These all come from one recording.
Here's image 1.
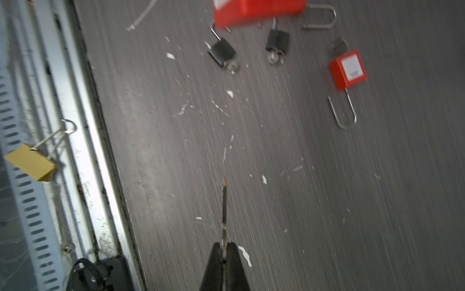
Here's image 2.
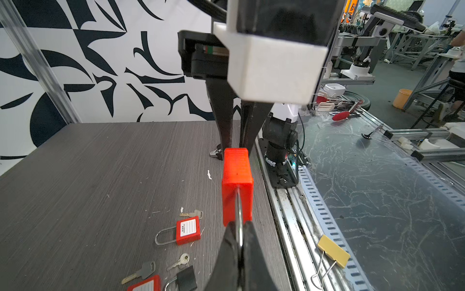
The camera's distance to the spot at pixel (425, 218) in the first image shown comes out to 311 mm.
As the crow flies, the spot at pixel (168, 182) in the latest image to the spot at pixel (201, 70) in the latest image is 382 mm.
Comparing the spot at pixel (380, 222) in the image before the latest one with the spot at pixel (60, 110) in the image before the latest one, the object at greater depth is the spot at pixel (380, 222) in the image before the latest one.
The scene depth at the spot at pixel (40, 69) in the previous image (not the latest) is 242 mm.
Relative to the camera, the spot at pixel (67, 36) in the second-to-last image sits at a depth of 251 mm.
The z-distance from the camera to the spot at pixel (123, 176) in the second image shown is 449 mm.
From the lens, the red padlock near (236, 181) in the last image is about 101 mm away.
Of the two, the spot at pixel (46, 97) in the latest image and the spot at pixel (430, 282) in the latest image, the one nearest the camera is the spot at pixel (430, 282) in the latest image.
